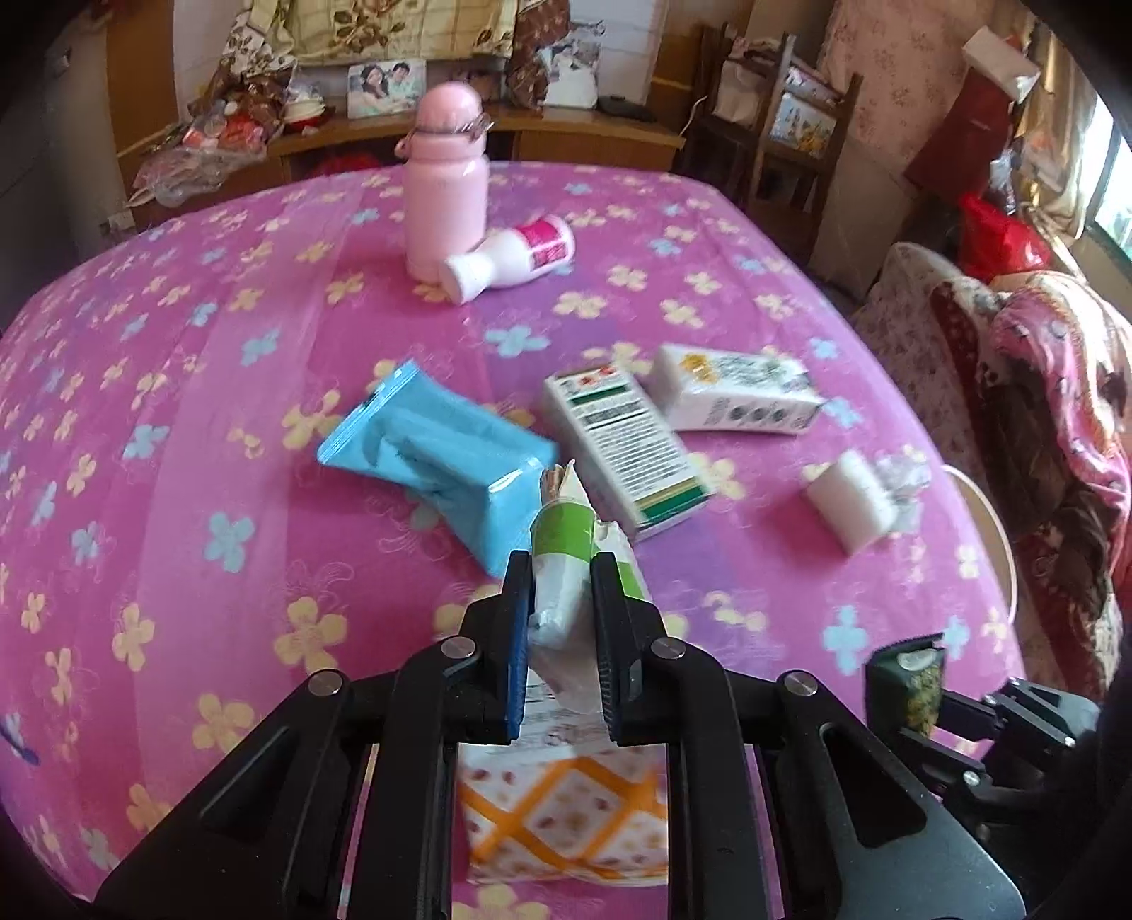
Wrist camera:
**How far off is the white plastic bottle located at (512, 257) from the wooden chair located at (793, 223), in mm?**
1382

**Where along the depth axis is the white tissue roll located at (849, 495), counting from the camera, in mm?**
222

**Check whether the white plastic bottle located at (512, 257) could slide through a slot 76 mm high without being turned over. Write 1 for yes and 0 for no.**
1

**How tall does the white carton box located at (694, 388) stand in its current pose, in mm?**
38

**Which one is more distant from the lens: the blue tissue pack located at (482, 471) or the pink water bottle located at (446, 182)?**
pink water bottle

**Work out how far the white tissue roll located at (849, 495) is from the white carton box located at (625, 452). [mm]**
144

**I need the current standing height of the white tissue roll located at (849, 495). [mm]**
41

